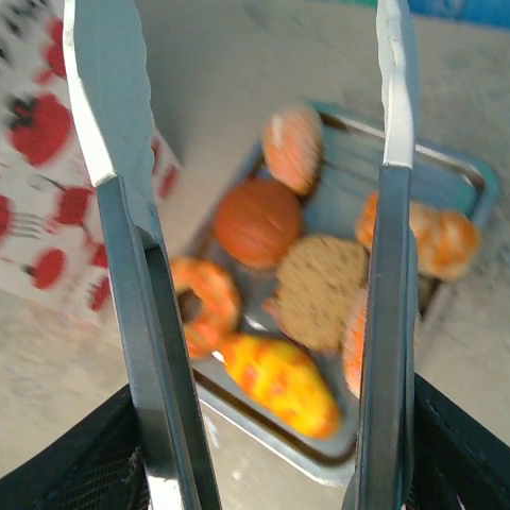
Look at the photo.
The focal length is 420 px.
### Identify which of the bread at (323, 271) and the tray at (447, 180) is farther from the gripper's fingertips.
The tray

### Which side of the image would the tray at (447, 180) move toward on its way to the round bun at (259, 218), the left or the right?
Left

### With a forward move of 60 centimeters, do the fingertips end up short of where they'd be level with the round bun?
No

